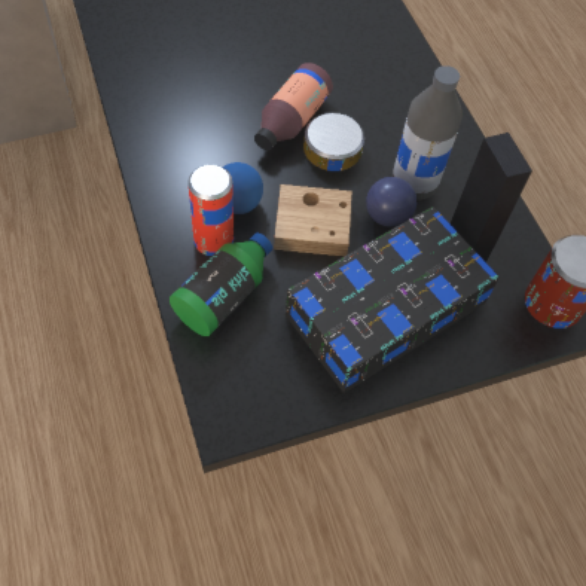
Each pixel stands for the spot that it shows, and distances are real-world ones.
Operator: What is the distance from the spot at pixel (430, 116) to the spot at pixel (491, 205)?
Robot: 13.6 cm.
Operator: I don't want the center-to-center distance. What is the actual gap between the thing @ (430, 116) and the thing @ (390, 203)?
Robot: 0.9 cm.
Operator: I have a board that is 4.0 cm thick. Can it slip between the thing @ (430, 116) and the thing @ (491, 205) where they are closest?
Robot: Yes.
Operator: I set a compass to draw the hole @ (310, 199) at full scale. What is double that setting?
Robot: 2.3 cm.
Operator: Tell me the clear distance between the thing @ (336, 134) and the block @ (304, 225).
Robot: 5.0 cm.
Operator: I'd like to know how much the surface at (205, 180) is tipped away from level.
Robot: 0°.
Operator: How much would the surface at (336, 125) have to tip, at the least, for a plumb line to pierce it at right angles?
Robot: 0°.
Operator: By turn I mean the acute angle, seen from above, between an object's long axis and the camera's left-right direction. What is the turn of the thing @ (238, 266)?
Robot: 51°.
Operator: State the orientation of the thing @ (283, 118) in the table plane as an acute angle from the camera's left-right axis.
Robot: 59°.
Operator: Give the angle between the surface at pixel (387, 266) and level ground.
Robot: 0°.
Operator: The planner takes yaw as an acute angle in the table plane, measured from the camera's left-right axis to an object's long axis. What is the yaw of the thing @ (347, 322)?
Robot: 34°.
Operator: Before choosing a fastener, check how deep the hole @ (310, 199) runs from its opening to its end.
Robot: 2.7 cm.
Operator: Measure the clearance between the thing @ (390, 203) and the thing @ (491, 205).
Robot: 4.9 cm.
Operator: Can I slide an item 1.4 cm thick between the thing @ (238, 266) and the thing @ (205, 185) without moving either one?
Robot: No.
